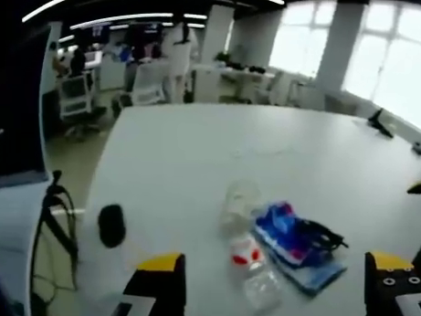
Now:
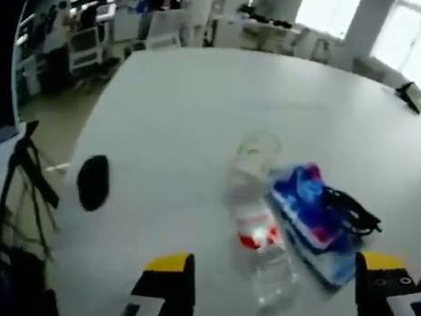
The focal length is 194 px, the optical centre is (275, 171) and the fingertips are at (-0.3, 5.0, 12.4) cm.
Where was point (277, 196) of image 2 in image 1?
[258, 230]
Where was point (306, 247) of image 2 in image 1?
[285, 264]
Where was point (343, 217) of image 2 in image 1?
[313, 240]
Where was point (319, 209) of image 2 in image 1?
[292, 236]
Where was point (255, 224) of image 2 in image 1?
[242, 247]
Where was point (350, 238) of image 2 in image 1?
[322, 254]
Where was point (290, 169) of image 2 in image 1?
[266, 208]
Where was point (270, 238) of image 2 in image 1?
[256, 257]
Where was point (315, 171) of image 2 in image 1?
[287, 207]
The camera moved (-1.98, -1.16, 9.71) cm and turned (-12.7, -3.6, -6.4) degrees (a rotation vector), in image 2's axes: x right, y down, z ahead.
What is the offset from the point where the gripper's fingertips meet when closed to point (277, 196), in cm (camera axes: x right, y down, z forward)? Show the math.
Match in image 1: (258, 230)
Lens distortion: too large to triangulate
Depth: about 29.3 cm
Right of the camera = (x - centre x) * depth / focal length = (277 - 275) * 29.3 / 194 = 0.3 cm
Down from the camera = (y - centre y) * depth / focal length = (196 - 171) * 29.3 / 194 = 3.8 cm
From the fingertips = (right, down, depth) - fingertips = (0.3, 3.8, 29.3) - (-0.3, 5.0, 12.4) = (0.6, -1.2, 16.9) cm
Is that point where the fingertips would close? no
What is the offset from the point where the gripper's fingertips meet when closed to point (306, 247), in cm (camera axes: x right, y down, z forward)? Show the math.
Match in image 1: (285, 264)
Lens distortion: too large to triangulate
Depth: about 26.2 cm
Right of the camera: about 4.4 cm
Down from the camera: about 10.8 cm
From the fingertips = (right, down, depth) - fingertips = (4.4, 10.8, 26.2) - (-0.3, 5.0, 12.4) = (4.7, 5.8, 13.8) cm
Is that point where the fingertips would close? no
